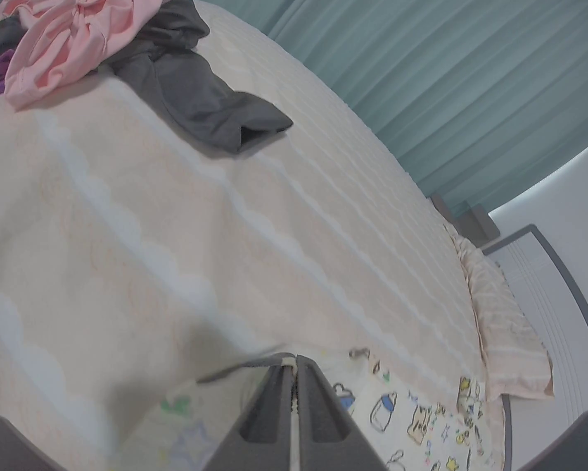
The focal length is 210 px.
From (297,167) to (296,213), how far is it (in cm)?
7.8

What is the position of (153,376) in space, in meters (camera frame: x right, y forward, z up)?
(-0.060, 0.069, -0.059)

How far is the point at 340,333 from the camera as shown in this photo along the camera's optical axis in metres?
0.150

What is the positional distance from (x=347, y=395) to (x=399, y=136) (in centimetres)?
134.4

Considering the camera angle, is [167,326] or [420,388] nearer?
[167,326]

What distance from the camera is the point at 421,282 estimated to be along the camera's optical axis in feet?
1.066

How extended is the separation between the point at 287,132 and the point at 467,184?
1.453 m

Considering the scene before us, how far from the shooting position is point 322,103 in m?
0.551

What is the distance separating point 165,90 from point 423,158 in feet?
4.536

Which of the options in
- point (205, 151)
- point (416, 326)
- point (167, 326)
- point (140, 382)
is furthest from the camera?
point (416, 326)

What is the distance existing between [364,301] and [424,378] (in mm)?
131

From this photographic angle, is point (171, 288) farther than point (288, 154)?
No

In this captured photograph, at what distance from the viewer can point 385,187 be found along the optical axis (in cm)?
47.1

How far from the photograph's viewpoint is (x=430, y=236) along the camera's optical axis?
55.3 centimetres

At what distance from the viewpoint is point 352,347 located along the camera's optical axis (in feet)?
0.494

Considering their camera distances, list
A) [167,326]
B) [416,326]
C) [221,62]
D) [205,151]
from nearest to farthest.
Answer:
[167,326], [205,151], [416,326], [221,62]

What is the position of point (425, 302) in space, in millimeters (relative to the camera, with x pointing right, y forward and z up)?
(206, 293, -103)

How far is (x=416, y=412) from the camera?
14.9cm

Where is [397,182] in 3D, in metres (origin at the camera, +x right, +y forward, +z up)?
(0.319, 0.615, 0.164)

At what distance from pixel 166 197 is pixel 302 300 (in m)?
0.113

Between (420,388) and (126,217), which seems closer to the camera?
(126,217)

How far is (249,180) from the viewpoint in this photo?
0.180 meters

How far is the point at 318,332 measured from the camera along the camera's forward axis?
13.7cm
